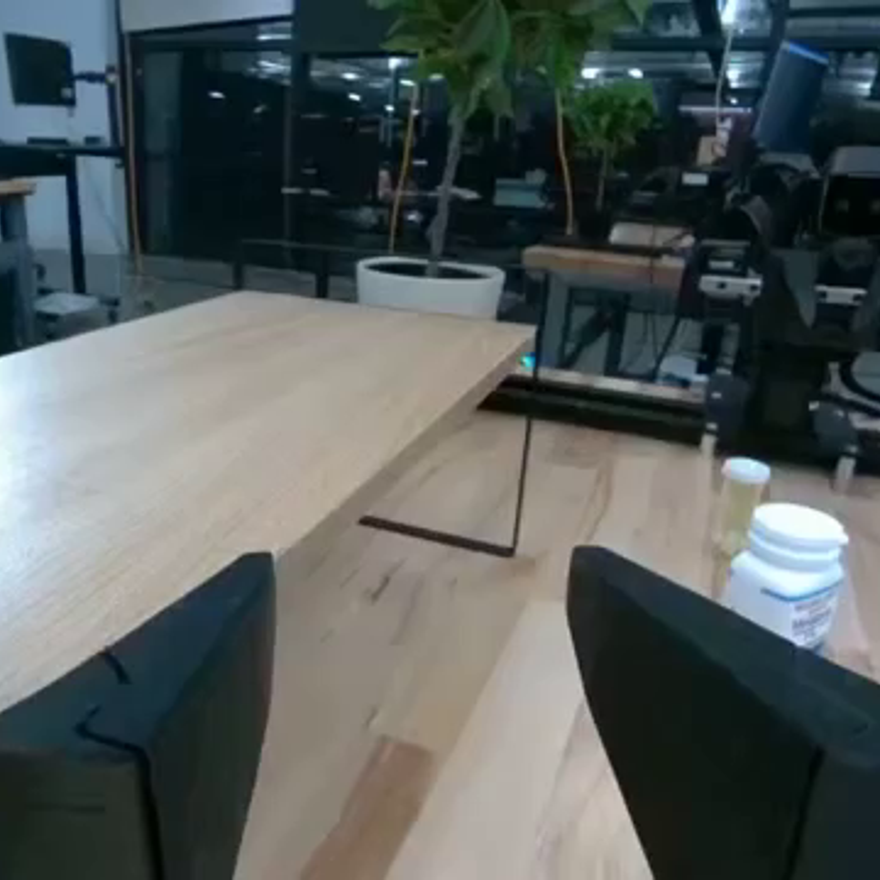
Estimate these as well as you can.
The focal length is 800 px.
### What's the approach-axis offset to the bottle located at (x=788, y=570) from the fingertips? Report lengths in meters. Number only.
0.226

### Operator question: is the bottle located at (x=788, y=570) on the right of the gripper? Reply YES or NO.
YES

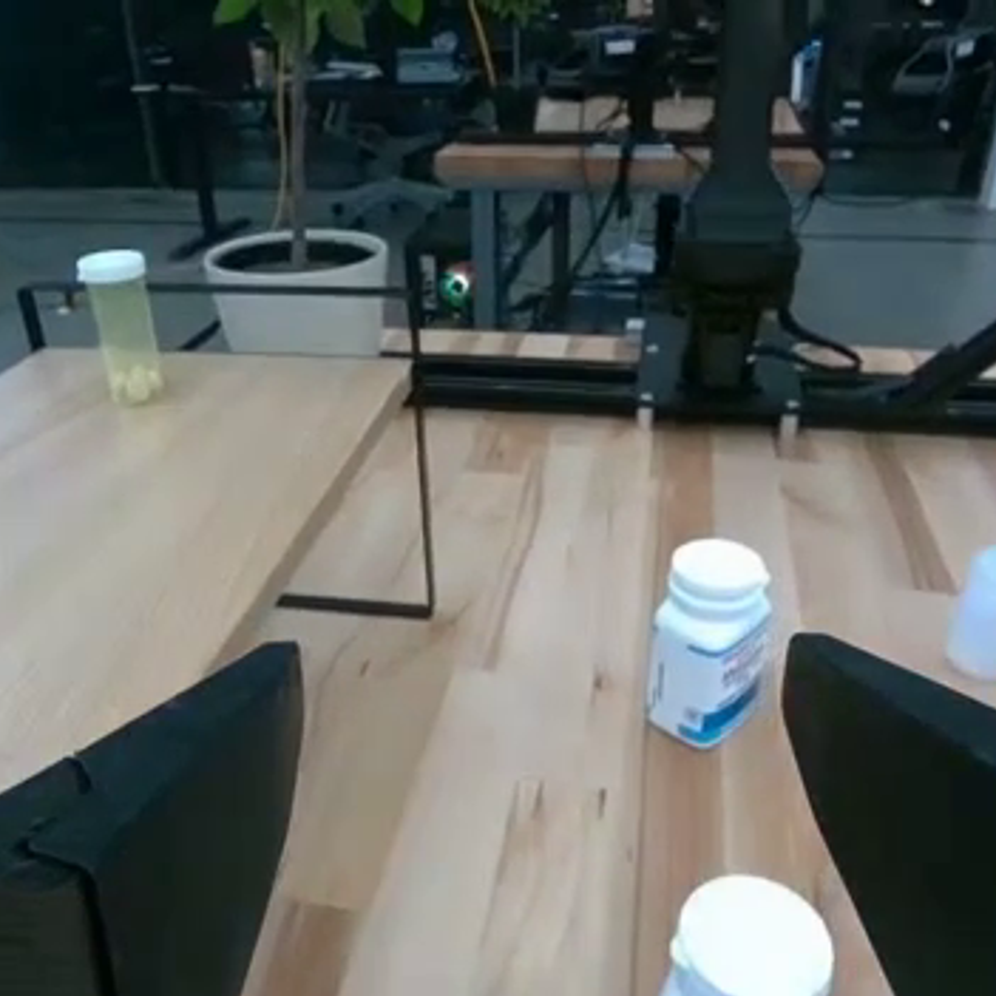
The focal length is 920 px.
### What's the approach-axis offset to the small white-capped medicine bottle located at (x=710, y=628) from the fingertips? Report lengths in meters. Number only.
0.251

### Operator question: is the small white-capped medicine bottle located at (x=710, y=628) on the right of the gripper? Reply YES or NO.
YES

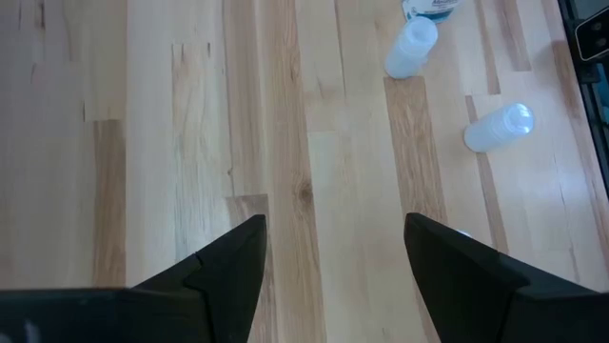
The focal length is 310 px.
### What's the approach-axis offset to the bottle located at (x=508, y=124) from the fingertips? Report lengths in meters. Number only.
0.174

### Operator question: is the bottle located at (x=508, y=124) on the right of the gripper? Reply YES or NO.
YES

